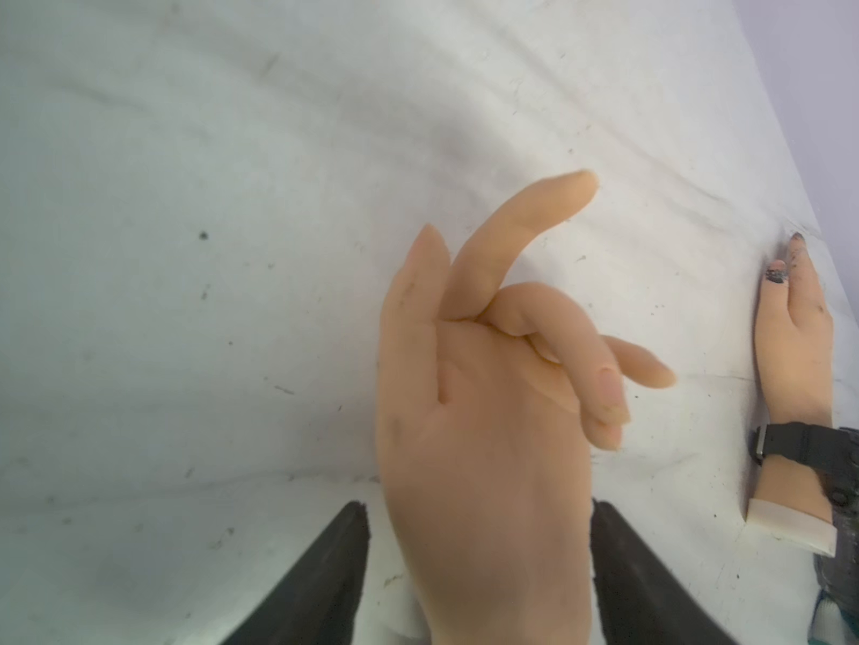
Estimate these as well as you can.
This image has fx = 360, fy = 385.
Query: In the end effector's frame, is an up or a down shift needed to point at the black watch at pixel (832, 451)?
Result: Move the gripper down.
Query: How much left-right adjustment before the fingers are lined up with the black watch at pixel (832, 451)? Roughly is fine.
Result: About 23 cm right, I think.
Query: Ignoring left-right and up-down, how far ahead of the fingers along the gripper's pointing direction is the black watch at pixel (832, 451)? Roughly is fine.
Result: 12 cm.
